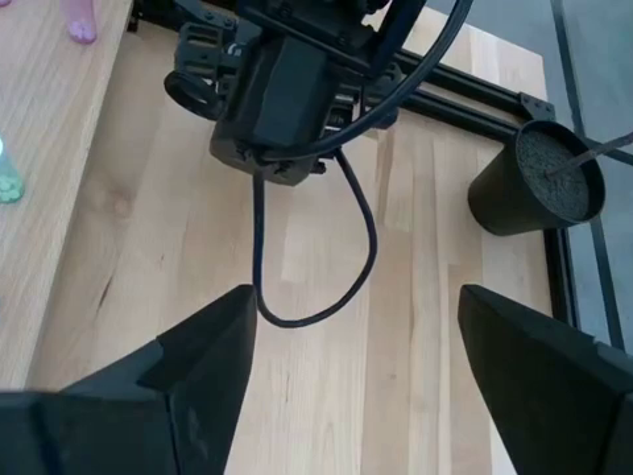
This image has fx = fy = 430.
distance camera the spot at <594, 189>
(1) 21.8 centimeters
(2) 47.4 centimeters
2

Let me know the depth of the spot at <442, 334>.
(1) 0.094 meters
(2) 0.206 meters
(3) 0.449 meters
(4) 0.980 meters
3

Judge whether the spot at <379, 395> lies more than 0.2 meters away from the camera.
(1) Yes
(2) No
1

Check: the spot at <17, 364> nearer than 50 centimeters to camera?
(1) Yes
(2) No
1

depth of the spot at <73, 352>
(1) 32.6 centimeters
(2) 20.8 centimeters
1

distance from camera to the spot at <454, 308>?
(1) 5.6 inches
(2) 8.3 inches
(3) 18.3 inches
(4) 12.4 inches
3

